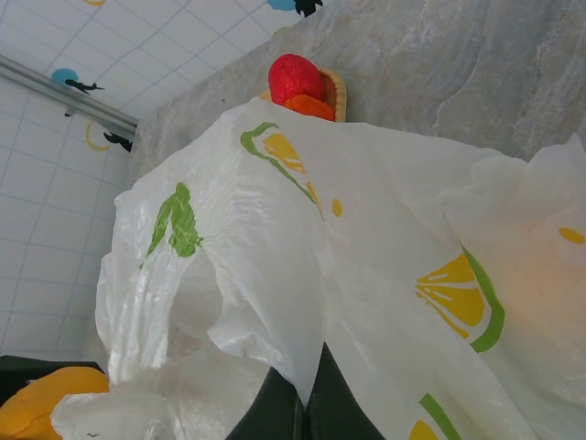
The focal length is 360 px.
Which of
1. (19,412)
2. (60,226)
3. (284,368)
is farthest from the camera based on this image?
(60,226)

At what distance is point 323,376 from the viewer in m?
0.069

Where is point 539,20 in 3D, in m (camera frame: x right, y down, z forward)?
(0.194, -0.159, 0.283)

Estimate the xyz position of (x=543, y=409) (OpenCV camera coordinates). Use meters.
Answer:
(0.135, 0.103, 0.194)

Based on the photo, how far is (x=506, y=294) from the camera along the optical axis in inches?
8.54

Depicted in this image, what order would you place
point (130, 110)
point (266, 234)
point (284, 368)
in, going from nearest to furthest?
point (284, 368) → point (266, 234) → point (130, 110)

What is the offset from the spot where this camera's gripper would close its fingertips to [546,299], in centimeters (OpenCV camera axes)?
(14.4, 1.1, 11.2)

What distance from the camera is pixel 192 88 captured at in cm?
68.8

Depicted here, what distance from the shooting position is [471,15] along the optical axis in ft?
1.066

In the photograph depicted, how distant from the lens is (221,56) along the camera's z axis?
2.065ft

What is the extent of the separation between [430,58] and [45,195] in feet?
2.539

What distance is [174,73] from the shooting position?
69.2 cm

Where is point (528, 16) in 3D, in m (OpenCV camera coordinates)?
(0.190, -0.166, 0.289)

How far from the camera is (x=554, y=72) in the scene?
0.265 meters

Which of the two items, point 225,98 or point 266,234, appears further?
point 225,98

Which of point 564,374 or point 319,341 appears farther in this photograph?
point 564,374

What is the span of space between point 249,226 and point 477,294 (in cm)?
17.7

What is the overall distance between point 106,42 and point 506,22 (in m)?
0.625

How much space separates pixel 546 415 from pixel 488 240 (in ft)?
0.329

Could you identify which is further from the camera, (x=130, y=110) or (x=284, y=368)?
(x=130, y=110)

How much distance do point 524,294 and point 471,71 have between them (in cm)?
20.1

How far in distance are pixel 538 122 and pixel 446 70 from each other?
101 millimetres

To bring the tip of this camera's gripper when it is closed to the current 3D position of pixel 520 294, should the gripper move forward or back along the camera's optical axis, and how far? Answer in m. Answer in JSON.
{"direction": "forward", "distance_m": 0.119}

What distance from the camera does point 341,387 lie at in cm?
6.5

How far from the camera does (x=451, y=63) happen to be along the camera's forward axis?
1.066 feet

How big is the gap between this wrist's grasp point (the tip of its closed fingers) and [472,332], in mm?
156

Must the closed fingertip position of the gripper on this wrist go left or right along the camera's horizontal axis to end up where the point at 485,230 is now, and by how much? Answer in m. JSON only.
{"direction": "right", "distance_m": 0.120}
